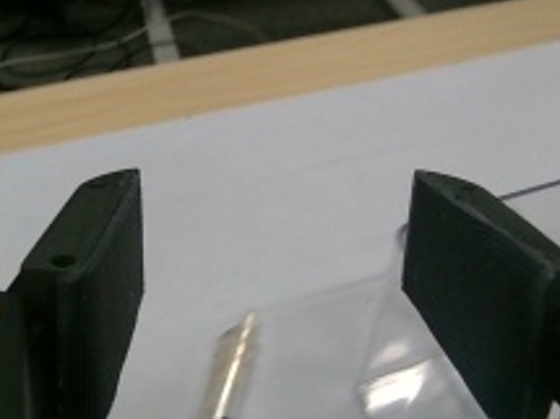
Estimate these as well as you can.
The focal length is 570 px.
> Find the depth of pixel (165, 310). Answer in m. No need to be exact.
~0.27 meters
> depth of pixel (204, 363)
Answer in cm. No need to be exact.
~25 centimeters
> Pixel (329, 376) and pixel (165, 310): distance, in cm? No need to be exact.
~8 centimeters
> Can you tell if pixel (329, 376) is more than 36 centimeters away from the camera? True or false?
false
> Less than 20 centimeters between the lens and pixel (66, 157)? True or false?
false
